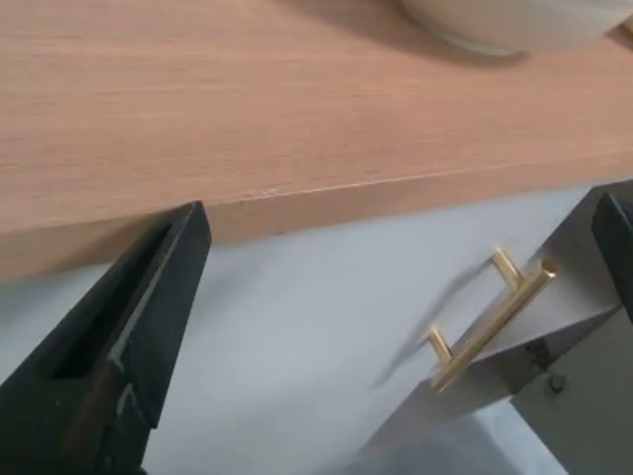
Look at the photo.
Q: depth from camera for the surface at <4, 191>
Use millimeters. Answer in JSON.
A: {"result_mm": 124}
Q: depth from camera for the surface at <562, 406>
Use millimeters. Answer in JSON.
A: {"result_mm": 780}
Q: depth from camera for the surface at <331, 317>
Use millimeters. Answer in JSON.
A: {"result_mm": 273}
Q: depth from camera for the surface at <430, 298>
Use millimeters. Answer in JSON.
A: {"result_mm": 310}
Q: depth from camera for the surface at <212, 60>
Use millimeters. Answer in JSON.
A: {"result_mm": 171}
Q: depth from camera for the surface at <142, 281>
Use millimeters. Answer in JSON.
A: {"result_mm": 101}
